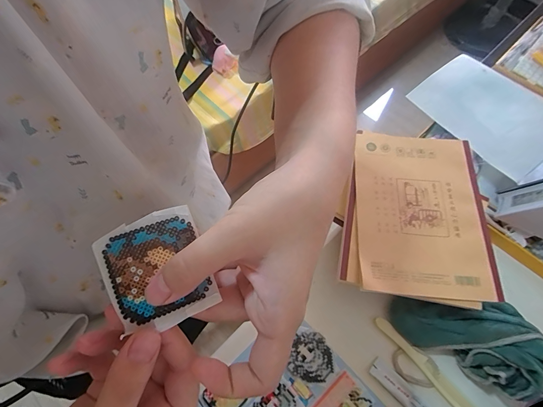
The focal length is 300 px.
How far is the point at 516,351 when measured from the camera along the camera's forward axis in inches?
16.15

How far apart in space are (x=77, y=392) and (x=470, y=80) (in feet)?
2.479

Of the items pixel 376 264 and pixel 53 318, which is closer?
pixel 53 318

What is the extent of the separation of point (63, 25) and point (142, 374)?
0.566 ft

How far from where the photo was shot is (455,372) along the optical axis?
0.448 meters

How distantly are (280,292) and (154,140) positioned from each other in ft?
0.451

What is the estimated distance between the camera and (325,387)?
1.335 ft

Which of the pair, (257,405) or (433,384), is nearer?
(257,405)

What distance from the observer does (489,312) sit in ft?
1.420

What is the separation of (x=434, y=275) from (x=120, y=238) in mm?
416

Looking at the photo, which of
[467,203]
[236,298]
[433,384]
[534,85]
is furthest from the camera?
[534,85]

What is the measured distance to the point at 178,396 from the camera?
0.535 ft

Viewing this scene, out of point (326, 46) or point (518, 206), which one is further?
point (518, 206)

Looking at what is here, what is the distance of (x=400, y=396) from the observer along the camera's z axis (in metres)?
0.425

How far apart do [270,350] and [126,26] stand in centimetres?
18.8

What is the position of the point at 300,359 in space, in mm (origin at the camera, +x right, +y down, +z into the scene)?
(39, 218, 418)

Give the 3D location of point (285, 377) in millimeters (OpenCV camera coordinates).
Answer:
(18, 239, 409)

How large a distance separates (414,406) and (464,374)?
0.295ft

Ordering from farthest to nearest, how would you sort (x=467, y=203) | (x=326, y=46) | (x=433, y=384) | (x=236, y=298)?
(x=467, y=203)
(x=433, y=384)
(x=326, y=46)
(x=236, y=298)

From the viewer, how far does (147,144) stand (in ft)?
0.678

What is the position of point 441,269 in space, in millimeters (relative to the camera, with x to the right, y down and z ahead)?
(235, 93, 434)

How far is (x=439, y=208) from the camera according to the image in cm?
47.6

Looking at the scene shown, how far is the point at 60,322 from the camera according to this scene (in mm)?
235
